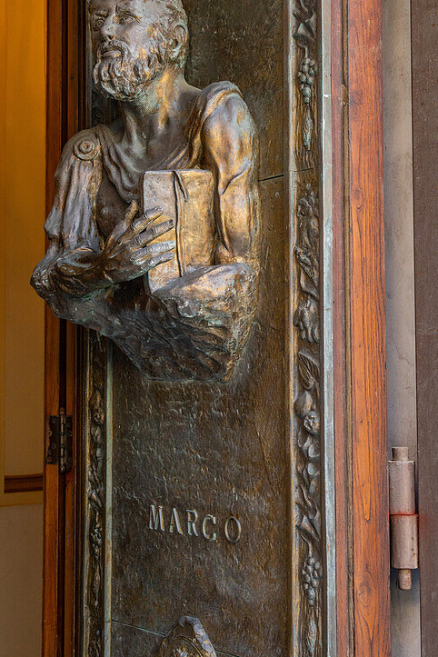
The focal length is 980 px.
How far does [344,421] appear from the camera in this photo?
1593mm

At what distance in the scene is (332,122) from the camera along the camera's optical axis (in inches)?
62.8

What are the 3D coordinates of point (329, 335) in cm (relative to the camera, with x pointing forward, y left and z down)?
(158, -18, 1)

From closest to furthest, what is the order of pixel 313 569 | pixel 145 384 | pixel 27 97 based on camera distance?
pixel 313 569, pixel 145 384, pixel 27 97

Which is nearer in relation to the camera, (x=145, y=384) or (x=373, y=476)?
(x=373, y=476)

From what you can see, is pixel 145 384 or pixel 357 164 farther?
pixel 145 384

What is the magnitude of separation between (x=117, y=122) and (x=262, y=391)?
0.63m

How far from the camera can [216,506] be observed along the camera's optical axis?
1766 millimetres

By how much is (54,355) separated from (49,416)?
142mm

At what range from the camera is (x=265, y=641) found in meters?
1.66

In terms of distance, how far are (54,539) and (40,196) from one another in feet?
7.98

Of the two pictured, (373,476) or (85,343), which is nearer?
(373,476)

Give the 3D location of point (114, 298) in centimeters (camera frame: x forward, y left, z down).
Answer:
(180, 19, -6)

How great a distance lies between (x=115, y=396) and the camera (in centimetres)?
201

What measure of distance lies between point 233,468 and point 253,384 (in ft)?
0.51

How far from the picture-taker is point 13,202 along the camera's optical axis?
432 cm

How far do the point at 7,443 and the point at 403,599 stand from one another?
2.83m

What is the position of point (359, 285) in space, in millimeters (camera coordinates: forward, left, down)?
(1627, -231, -71)

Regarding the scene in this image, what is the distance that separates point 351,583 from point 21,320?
9.78 ft

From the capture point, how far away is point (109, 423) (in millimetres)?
2011

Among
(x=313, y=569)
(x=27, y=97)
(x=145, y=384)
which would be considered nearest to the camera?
(x=313, y=569)

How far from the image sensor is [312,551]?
62.9 inches

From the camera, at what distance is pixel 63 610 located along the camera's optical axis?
2288 millimetres
